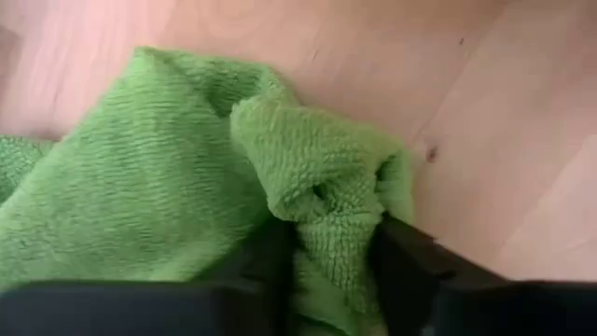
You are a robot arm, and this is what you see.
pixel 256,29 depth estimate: 108 mm.
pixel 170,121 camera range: 97 mm.
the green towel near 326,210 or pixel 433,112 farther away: Pixel 433,112.
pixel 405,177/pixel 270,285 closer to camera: Pixel 270,285.
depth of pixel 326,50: 107 mm.
